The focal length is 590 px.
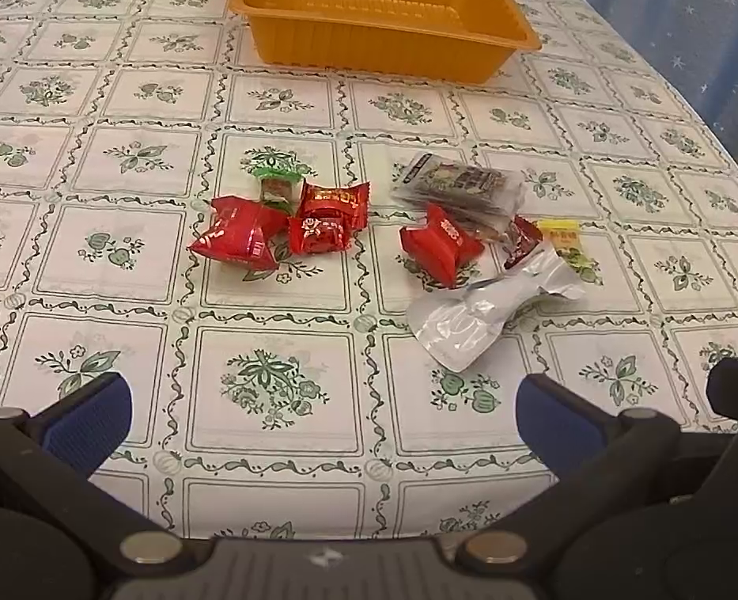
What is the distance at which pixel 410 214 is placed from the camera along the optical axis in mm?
396

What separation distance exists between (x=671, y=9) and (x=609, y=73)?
529mm

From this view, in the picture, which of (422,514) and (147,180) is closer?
(422,514)

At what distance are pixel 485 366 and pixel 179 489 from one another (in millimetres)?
176

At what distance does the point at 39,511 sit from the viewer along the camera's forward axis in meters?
0.068

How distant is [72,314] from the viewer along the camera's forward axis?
0.982ft

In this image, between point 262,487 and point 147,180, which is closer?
point 262,487

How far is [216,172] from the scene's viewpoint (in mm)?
391

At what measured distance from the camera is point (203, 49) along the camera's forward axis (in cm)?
49.0

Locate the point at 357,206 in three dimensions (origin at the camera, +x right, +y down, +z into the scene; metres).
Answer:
(-0.007, -0.059, 0.372)

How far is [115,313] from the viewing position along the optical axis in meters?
0.306

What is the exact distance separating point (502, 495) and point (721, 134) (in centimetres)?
126.7

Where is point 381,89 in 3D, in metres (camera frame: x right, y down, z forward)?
(0.012, -0.182, 0.491)

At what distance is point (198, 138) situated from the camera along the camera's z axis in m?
0.410

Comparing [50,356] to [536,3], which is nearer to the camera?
[50,356]

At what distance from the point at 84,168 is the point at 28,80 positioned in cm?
14.5

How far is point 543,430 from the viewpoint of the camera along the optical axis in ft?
0.430

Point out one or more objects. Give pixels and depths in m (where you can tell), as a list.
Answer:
- yellow candy (567, 241): 0.390 m
- empty orange tray (381, 39): 0.463 m
- silver pouch (488, 309): 0.329 m
- dark clear pack (460, 187)
